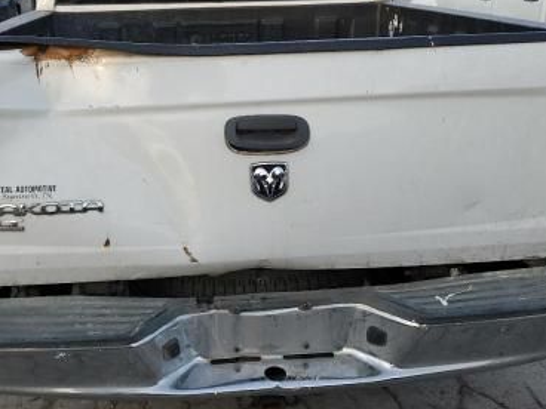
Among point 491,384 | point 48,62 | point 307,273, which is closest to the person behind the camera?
point 48,62

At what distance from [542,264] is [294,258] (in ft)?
2.77

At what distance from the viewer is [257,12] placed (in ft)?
13.6

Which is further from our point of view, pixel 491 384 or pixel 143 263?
pixel 491 384

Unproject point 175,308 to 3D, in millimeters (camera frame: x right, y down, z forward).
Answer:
(-291, 313, 2214)

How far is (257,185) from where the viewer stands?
2.18 metres

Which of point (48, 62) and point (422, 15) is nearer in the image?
point (48, 62)

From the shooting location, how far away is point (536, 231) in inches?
94.4

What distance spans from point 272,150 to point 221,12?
219 cm

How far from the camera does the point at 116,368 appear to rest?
7.00 feet

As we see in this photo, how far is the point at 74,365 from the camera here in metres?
2.14

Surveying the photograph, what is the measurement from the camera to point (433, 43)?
2193 mm

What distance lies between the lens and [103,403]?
3.12 m

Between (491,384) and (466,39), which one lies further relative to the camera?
(491,384)

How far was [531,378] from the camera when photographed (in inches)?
131

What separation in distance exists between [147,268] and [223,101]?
1.81 feet

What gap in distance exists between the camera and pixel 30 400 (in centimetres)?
314

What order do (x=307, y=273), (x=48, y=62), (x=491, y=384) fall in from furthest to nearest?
(x=491, y=384) → (x=307, y=273) → (x=48, y=62)

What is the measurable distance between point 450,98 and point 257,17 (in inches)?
84.8

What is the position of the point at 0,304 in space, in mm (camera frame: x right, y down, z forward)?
(-830, 305, 2230)

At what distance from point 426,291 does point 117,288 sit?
98cm

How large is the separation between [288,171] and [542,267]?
93cm

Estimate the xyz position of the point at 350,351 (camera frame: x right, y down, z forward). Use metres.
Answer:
(0.24, 0.45, 2.29)
